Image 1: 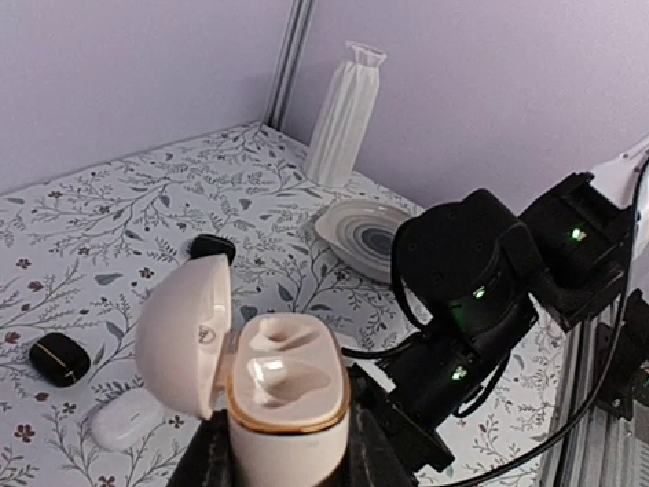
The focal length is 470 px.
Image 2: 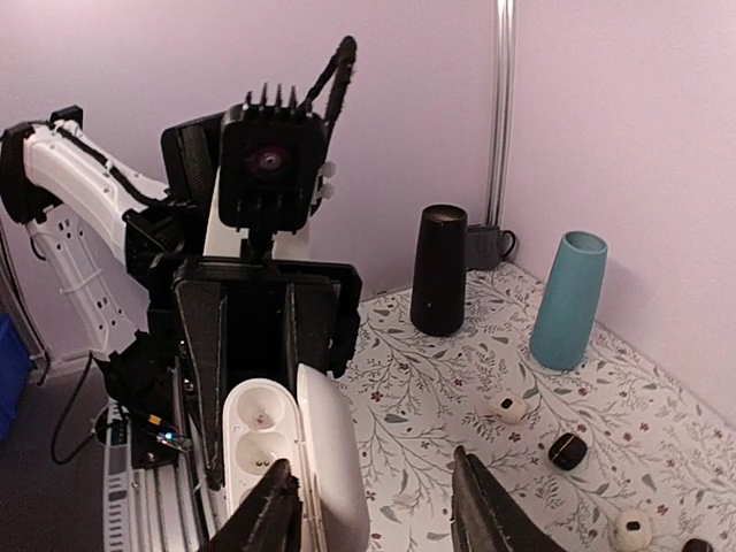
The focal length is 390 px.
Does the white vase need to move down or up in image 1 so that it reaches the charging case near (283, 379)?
down

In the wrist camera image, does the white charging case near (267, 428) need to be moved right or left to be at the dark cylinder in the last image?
right

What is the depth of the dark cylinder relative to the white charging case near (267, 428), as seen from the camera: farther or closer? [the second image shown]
farther

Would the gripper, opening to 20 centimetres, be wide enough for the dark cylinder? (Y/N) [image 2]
Y

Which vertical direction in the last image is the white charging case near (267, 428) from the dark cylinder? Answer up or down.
down

